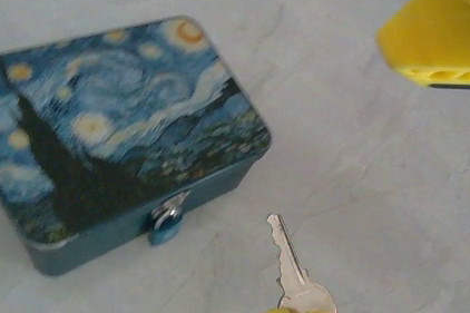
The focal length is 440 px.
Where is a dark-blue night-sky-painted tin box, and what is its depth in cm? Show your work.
Location: (106, 134)
Endpoints: (68, 41), (170, 233)
Size in pixels = sqrt((170 - 68)^2 + (233 - 41)^2) = 217 px
Real size ≈ 14.7 cm
Distance = focal length * real size / size in pixels = 440 * 14.7 / 217 = 29.8 cm
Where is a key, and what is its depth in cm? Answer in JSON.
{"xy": [304, 295], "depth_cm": 9.6}
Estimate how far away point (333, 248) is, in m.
0.40
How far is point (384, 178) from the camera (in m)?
0.46
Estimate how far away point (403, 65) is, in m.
0.16
